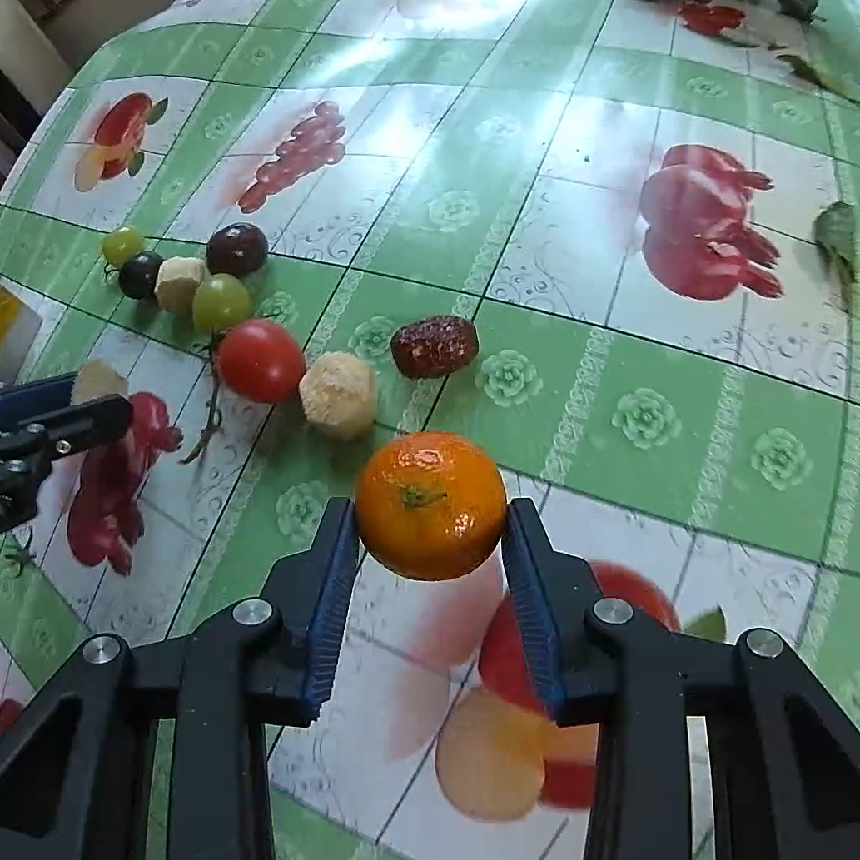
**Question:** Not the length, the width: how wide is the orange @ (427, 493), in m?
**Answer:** About 0.034 metres

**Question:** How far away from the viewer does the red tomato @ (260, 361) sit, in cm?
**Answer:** About 17.8 centimetres

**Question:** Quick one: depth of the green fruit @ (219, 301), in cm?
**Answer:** About 20.2 centimetres

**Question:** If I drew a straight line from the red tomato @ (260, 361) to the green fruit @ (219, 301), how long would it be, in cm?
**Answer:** About 4.5 centimetres

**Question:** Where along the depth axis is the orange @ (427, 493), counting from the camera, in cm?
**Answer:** About 10.8 centimetres

